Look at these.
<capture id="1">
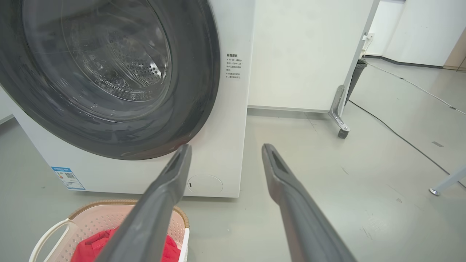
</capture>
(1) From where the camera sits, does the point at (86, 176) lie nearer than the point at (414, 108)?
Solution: Yes.
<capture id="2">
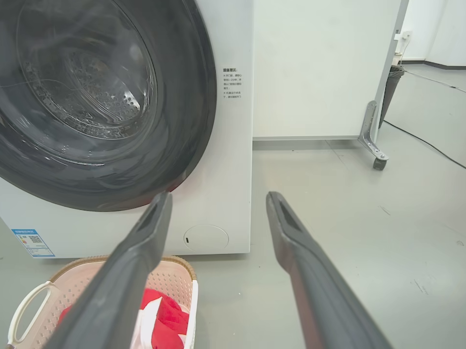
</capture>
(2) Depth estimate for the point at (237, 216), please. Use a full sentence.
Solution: The point at (237, 216) has a depth from the camera of 573 mm.
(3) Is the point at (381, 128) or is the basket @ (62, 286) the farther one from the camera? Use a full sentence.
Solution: In terms of distance to the camera, between the point at (381, 128) and the basket @ (62, 286) the larger belongs to the point at (381, 128).
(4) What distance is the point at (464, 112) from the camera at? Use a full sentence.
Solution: Relative to the camera, the point at (464, 112) sits at a depth of 1677 mm.
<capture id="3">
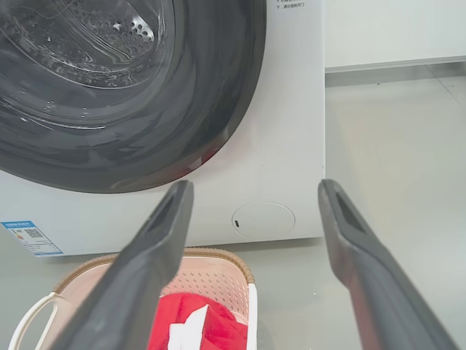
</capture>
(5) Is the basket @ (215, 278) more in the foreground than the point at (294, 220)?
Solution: Yes.
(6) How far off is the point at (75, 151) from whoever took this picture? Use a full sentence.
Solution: The estimated depth of the point at (75, 151) from the camera is 474 mm.
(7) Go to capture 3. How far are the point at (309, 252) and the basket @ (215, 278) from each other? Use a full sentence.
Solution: Between the point at (309, 252) and the basket @ (215, 278), the distance is 224 mm.
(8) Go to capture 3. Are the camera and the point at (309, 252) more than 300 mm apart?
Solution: Yes.
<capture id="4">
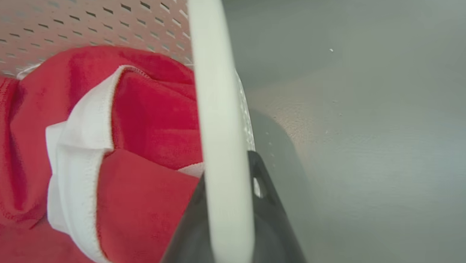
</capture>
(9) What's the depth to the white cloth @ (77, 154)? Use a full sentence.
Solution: Measured from the camera, the white cloth @ (77, 154) is 142 mm away.
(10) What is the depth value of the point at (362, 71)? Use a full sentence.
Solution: The point at (362, 71) lies at roughly 229 mm from the camera.
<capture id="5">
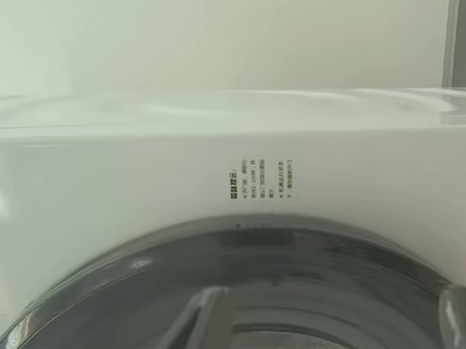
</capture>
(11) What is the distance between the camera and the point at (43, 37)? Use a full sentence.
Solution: The distance between the camera and the point at (43, 37) comes out to 1023 mm.
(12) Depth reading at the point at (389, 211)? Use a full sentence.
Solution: The range from the camera to the point at (389, 211) is 428 mm.
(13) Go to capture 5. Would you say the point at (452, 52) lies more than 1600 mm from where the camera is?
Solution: No.
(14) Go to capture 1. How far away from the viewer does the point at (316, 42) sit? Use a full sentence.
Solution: From where the picture was taken, the point at (316, 42) is about 885 mm away.
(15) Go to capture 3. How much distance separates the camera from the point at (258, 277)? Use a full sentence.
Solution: The distance between the lens and the point at (258, 277) is 590 mm.
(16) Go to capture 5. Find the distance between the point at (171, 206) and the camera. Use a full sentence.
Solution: The range from the camera to the point at (171, 206) is 434 mm.
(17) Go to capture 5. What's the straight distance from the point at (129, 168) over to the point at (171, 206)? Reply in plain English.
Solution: Straight-line distance, the point at (129, 168) to the point at (171, 206): 40 mm.
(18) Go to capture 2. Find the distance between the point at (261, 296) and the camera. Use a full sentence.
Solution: The distance between the camera and the point at (261, 296) comes out to 558 mm.
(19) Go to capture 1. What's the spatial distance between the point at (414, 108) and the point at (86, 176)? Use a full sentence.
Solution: The estimated distance from the point at (86, 176) to the point at (414, 108) is 2195 mm.
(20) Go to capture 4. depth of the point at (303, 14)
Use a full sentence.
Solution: Along the camera's viewing axis, the point at (303, 14) is 250 mm out.
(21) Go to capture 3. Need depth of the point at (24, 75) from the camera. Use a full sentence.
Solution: The camera is separated from the point at (24, 75) by 467 mm.
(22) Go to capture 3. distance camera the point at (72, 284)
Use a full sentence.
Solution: The point at (72, 284) lies at roughly 480 mm from the camera.
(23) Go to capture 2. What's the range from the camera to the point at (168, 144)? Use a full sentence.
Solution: The distance from the camera to the point at (168, 144) is 448 mm.
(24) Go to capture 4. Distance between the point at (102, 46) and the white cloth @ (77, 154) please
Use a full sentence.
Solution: Measured in 3D, the distance from the point at (102, 46) to the white cloth @ (77, 154) is 106 mm.
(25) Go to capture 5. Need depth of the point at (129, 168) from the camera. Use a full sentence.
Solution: By my estimate, the point at (129, 168) is 433 mm from the camera.
